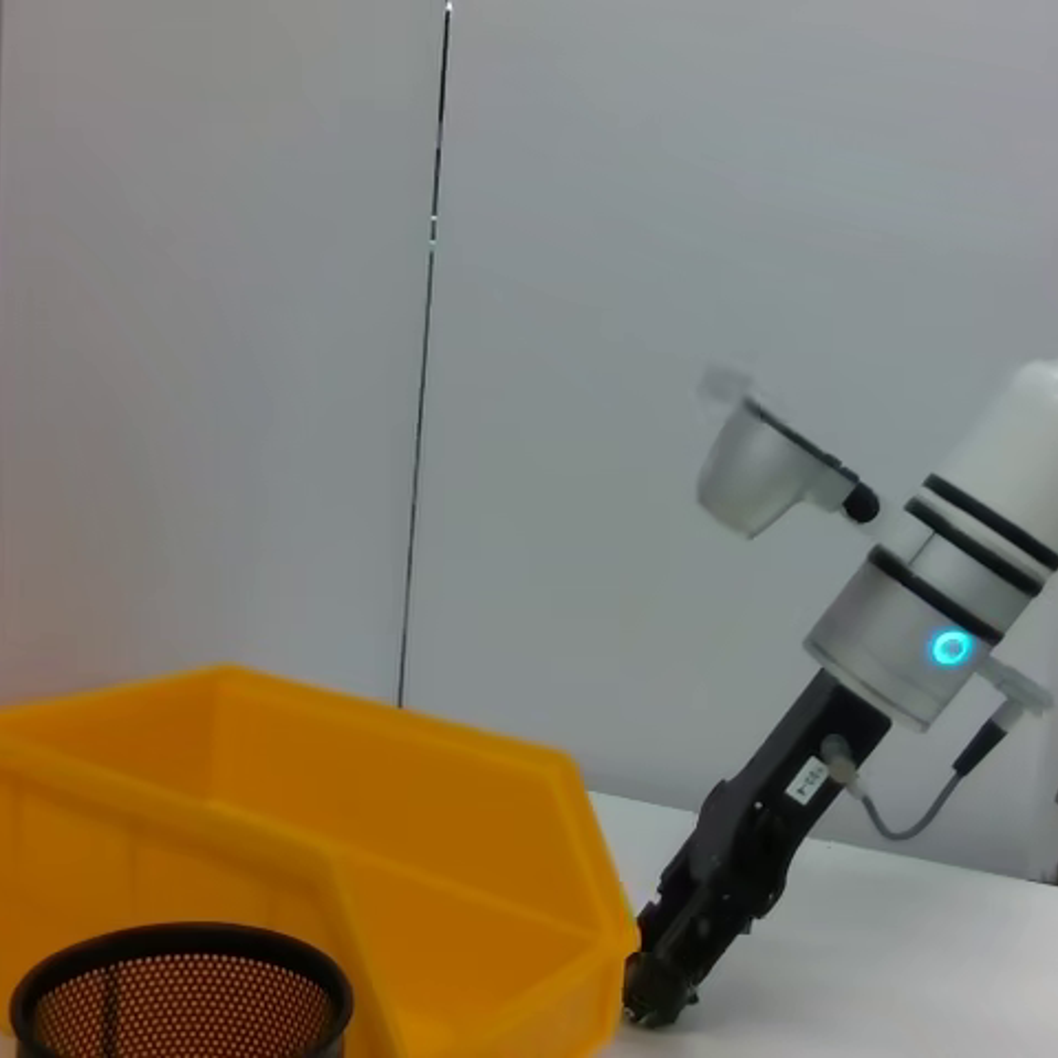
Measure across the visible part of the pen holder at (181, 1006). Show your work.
Actual size ≈ 8.2 cm
Opposite edges: (16, 989), (351, 989)
Size in pixels = 351 - 16 = 335 px
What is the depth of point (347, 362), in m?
0.796
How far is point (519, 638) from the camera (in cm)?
88.5
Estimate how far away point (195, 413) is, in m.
0.650
